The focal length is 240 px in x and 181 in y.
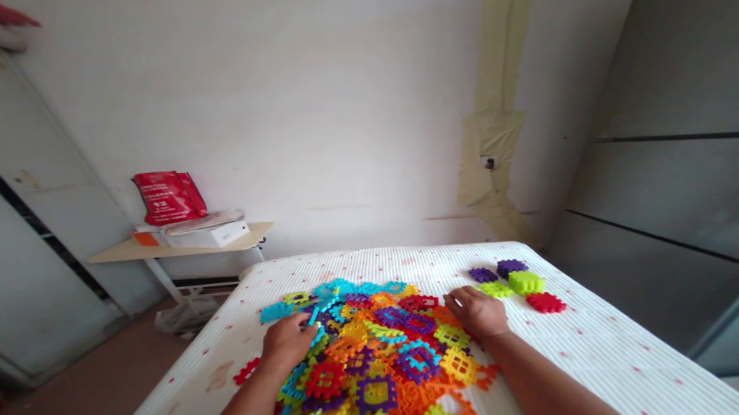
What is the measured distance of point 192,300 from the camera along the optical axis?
3.795 ft

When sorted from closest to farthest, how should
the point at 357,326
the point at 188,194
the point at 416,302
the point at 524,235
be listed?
1. the point at 357,326
2. the point at 416,302
3. the point at 188,194
4. the point at 524,235

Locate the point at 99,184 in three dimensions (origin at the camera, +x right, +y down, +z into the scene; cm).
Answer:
(-152.7, -16.7, 139.4)

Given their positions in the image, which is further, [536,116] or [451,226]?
[451,226]

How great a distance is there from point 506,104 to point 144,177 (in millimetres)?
1767

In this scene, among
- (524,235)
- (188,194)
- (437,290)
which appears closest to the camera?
(437,290)

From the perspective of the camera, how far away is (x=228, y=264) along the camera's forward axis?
5.268ft

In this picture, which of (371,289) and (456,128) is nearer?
(371,289)

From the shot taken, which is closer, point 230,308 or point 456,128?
point 230,308

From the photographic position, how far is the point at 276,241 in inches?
61.72

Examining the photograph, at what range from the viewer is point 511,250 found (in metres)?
0.686

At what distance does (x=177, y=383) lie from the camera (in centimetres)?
33.6

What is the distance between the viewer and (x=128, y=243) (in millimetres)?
1251

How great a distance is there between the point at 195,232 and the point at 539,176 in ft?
5.639

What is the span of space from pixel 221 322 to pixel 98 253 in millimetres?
1323

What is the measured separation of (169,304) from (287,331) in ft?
5.534

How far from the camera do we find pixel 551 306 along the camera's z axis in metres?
0.433

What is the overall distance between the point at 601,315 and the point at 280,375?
56.0 centimetres

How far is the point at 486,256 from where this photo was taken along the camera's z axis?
66.4 cm

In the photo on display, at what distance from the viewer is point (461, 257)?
66.5 centimetres

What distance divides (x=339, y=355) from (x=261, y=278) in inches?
16.02

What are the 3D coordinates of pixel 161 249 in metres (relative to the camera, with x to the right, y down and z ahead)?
(-1.078, 0.291, 1.220)

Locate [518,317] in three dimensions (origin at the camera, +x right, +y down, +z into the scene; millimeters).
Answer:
(283, 279, 425)
